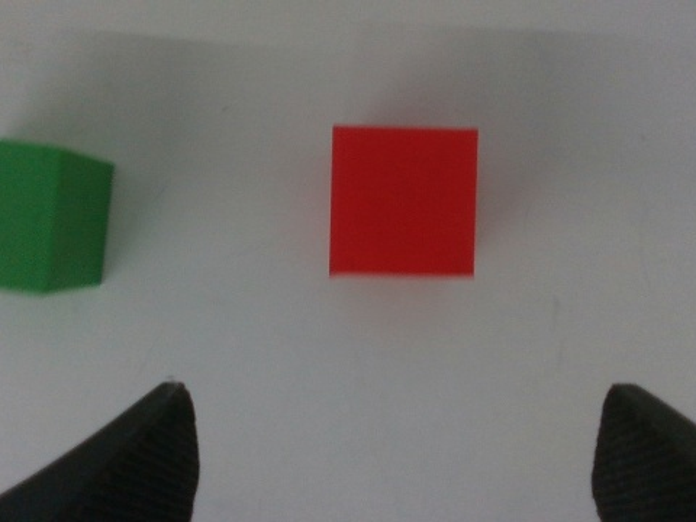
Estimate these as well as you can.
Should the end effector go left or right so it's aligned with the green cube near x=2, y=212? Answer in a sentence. Horizontally, the green cube near x=2, y=212 is offset from the gripper to the left.
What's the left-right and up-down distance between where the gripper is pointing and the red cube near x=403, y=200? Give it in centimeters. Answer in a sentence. Lining up the fingers on the red cube near x=403, y=200 means moving them 0.9cm right and 1.6cm up.
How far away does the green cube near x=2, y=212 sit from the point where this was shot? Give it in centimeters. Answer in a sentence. The distance between the lens and the green cube near x=2, y=212 is 22.2cm.
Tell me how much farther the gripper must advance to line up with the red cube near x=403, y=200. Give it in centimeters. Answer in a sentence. For the fingertips to be even with the red cube near x=403, y=200, the arm must advance 11.2cm.
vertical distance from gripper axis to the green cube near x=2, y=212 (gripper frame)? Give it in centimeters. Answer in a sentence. Relative to where the jaws point in the wrist view, the green cube near x=2, y=212 is 1.1cm up.
